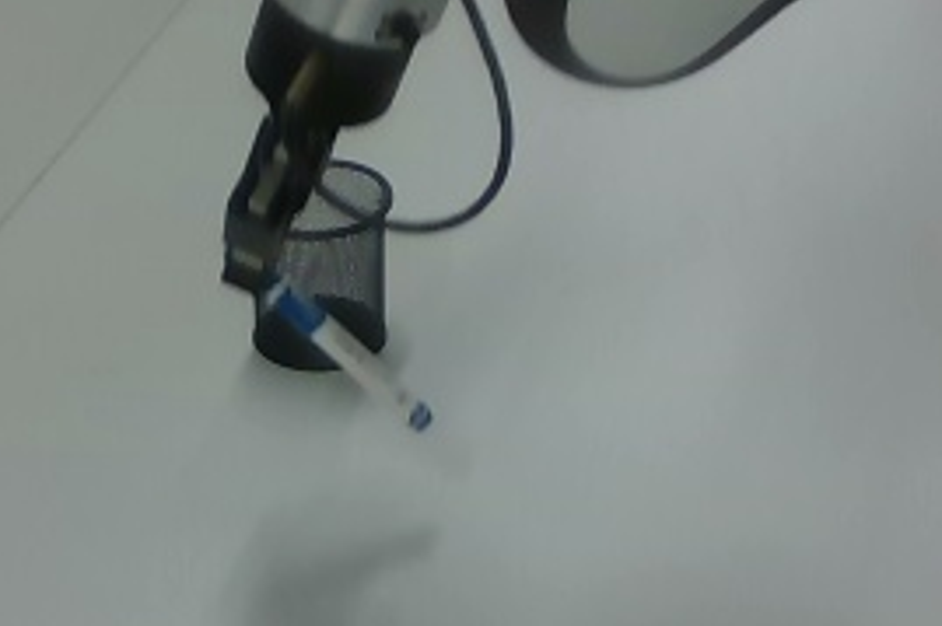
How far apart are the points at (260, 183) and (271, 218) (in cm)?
1.7
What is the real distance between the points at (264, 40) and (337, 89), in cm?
4.1
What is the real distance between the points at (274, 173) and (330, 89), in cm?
5.0
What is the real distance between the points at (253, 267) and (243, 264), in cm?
0.6
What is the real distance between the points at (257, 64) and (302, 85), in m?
0.03
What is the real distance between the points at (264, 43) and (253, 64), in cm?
1.5
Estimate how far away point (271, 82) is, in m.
0.98
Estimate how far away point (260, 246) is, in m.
1.03
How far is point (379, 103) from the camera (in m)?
0.98
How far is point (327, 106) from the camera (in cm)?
97.5
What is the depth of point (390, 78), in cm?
97.6
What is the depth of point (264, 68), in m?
0.98
